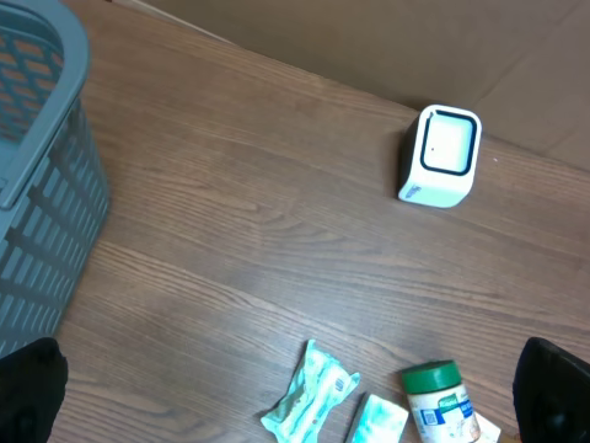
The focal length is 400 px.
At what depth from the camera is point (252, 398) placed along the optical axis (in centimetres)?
48.7

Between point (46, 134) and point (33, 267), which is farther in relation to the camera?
point (33, 267)

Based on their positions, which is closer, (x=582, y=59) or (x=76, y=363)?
(x=76, y=363)

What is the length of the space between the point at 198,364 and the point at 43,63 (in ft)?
1.209

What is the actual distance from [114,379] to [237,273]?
0.198 m

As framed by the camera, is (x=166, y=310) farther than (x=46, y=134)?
Yes

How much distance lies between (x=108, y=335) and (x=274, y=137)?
36.1 centimetres

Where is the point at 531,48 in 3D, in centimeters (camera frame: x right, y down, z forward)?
(29.9, -21.9, 52.5)

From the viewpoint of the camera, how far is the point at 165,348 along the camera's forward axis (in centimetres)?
48.7

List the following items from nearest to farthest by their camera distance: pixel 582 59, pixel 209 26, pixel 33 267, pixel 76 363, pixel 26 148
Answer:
pixel 26 148 < pixel 33 267 < pixel 76 363 < pixel 582 59 < pixel 209 26

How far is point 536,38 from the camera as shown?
0.512m

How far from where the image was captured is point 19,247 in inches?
11.61

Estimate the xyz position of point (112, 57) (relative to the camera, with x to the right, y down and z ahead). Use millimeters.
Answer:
(-288, -259, 608)

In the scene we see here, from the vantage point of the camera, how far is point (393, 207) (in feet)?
1.992

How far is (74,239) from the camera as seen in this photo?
40.7 cm

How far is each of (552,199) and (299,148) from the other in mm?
414

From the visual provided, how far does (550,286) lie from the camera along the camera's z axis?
0.609 metres

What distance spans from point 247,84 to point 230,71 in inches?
1.40

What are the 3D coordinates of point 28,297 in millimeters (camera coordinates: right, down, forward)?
(-241, 68, 341)

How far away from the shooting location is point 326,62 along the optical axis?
0.647 meters

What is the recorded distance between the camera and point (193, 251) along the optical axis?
1.745 feet

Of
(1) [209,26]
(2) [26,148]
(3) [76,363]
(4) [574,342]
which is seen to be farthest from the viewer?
(1) [209,26]

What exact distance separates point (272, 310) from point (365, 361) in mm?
137
